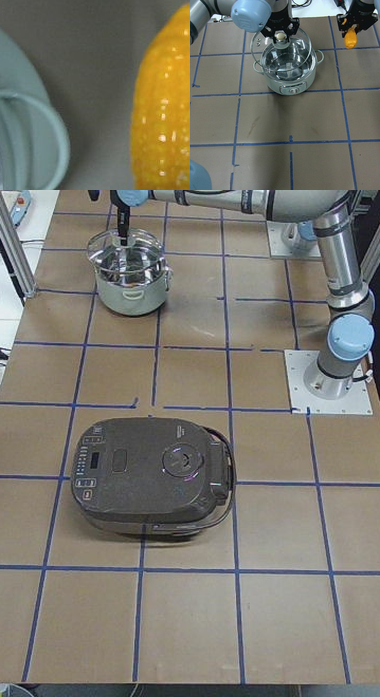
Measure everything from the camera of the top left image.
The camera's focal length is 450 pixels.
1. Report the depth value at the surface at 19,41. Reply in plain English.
Looks like 40.0 centimeters.
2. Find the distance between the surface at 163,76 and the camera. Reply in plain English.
Roughly 13.1 centimeters.
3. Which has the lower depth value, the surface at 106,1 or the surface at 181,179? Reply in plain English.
Pretty sure it's the surface at 181,179.
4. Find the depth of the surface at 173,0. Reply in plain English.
Looks like 37.0 centimeters.
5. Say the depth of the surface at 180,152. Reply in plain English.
12.5 centimeters, roughly.
